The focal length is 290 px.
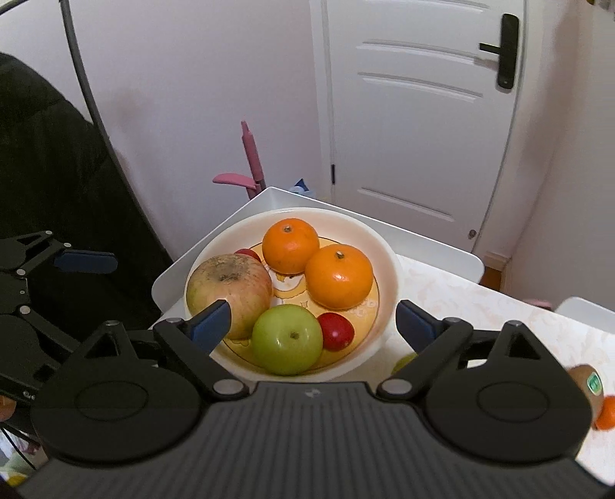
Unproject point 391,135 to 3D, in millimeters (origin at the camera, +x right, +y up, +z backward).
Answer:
(337, 431, -1110)

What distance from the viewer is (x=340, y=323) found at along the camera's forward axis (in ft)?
0.727

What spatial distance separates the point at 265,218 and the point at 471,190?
1036mm

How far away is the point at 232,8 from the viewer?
0.634 metres

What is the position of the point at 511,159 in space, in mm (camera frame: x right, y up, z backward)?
(754, 302, -860)

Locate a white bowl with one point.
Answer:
[388,261]

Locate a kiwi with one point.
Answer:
(588, 386)

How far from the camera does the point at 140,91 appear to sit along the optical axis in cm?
53.7

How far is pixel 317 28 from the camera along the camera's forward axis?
0.943 meters

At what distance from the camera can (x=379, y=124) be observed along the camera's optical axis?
3.641ft

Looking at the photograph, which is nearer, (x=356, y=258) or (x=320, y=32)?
(x=356, y=258)

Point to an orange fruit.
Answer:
(605, 417)

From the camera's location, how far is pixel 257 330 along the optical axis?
197 mm

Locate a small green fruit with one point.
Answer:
(404,363)

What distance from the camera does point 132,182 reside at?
0.617m

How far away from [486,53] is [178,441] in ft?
3.657

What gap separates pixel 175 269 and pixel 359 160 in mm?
1144

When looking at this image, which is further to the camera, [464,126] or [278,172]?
[278,172]

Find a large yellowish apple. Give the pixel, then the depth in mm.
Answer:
(231, 288), 205 mm

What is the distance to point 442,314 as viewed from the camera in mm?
249

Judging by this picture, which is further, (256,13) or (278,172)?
(278,172)

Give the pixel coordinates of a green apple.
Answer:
(286, 340)

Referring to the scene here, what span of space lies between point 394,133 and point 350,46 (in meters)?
0.408
